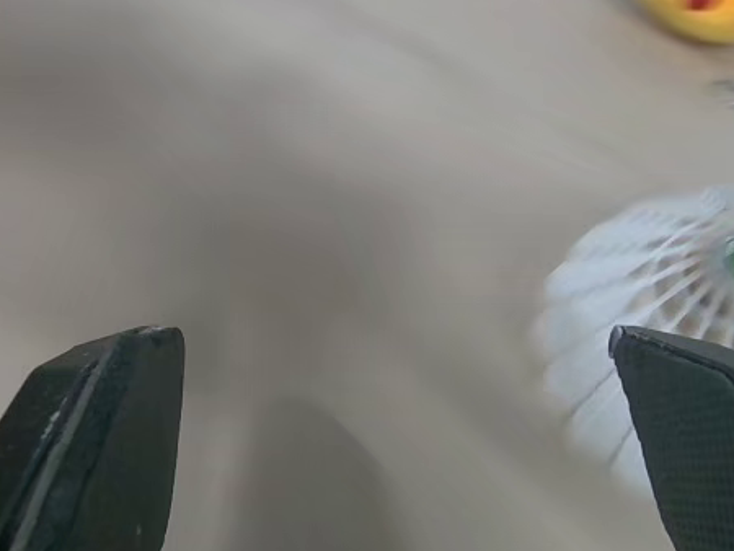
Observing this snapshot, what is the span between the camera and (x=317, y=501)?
11.5 cm

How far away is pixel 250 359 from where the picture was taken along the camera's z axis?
13.3 cm

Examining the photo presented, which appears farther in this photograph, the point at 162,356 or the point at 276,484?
the point at 276,484

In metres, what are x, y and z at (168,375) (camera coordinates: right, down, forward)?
(-0.029, 0.015, 0.093)

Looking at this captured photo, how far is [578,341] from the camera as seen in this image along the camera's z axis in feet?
0.493

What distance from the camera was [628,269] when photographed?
0.545ft

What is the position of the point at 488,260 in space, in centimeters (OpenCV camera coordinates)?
(3.0, -0.4, 16.4)

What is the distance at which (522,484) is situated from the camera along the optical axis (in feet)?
0.403

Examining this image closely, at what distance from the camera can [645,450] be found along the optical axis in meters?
0.095

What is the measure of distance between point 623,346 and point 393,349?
2.07 inches

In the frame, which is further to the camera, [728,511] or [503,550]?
[503,550]

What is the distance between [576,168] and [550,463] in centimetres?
10.2

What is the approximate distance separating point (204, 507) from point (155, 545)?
35 millimetres

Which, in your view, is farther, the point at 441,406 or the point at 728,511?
the point at 441,406

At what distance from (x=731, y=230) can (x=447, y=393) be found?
3.75 inches

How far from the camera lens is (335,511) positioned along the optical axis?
0.376 ft

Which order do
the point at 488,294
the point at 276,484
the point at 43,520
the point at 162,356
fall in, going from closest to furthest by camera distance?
the point at 43,520, the point at 162,356, the point at 276,484, the point at 488,294

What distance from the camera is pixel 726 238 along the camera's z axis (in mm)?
172

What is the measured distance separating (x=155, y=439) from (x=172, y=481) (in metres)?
0.010

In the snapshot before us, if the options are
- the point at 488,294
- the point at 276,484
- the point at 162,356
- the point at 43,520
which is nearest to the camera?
the point at 43,520

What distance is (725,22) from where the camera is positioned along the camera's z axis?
239 millimetres

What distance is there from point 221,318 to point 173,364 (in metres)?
0.043

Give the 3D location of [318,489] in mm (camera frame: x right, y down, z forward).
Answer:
(-9, 39, 117)
